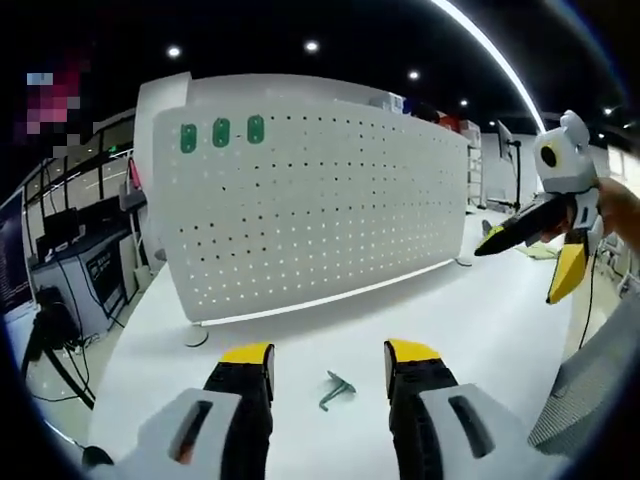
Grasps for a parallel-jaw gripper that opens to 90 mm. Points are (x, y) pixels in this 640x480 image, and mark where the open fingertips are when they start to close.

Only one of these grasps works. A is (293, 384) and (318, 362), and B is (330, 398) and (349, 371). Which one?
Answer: B

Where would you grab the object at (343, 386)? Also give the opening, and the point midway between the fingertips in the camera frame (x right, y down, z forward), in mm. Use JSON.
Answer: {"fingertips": [[334, 394], [348, 377]], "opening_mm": 32, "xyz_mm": [19, 170, 215]}

